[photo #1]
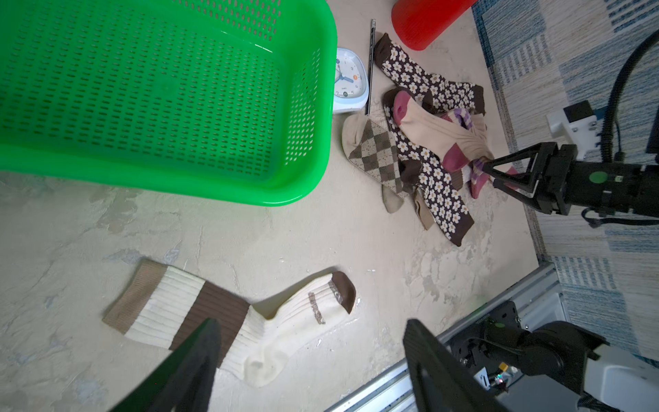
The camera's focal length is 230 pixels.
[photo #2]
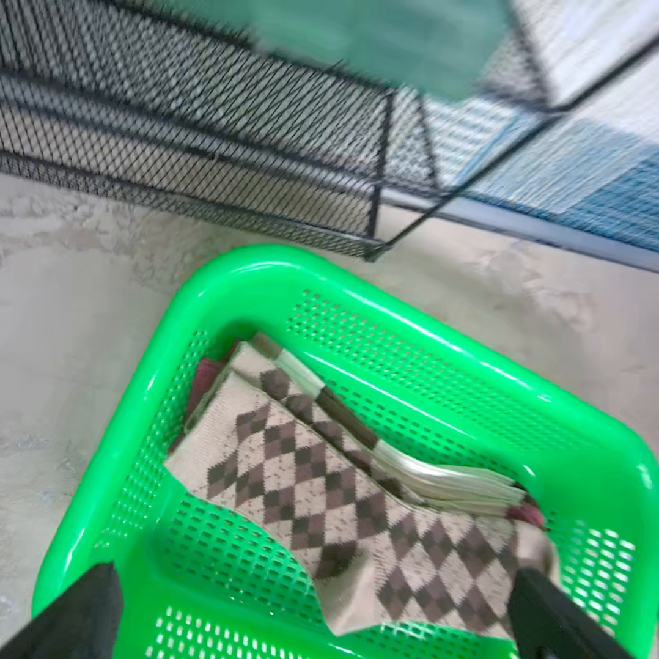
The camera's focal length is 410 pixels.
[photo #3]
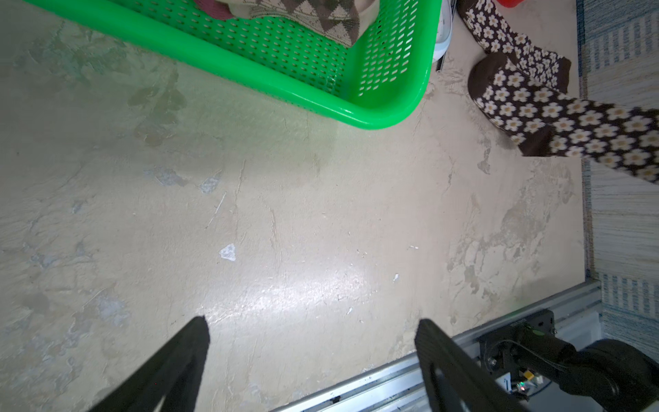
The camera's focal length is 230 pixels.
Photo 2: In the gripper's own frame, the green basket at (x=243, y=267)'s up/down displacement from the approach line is 1 in up.
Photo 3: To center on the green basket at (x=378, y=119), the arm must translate right.
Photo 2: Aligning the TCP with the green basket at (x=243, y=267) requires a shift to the left.
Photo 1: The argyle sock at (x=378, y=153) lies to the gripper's right.
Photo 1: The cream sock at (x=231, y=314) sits 11 in from the camera.
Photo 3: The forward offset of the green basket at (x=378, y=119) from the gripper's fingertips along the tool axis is 5 in.
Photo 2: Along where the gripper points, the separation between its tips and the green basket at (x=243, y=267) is 7 in.
